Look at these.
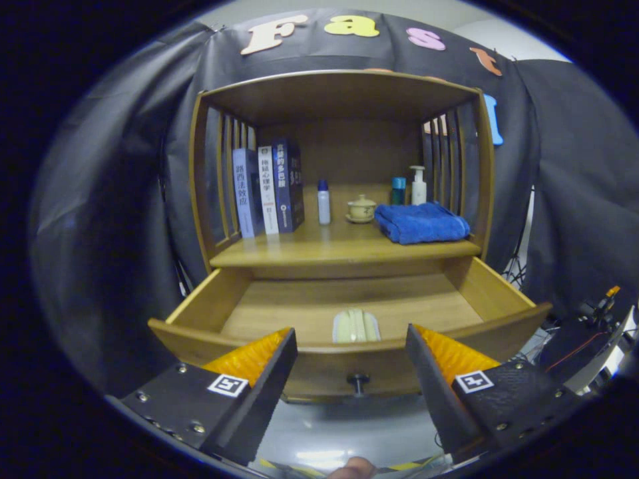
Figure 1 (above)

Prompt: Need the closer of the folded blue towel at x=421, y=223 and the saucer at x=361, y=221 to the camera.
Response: the folded blue towel

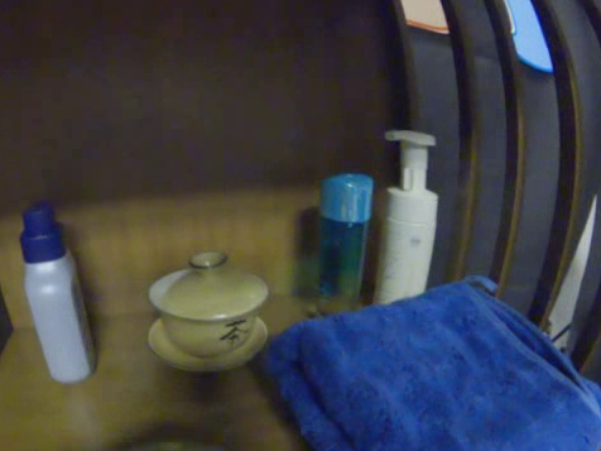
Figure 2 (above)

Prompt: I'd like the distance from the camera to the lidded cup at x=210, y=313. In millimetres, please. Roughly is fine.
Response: approximately 243 millimetres

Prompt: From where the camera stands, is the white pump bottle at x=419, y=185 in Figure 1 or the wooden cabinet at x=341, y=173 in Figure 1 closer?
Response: the white pump bottle

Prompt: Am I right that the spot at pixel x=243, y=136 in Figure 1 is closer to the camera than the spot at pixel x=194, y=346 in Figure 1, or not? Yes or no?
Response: no

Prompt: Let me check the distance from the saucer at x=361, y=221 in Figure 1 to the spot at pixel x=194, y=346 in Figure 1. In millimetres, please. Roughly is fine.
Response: approximately 512 millimetres

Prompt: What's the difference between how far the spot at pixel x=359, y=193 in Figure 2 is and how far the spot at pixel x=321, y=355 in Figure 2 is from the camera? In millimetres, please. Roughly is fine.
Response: approximately 95 millimetres

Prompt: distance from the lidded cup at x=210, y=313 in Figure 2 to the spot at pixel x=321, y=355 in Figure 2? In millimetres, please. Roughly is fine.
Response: approximately 78 millimetres

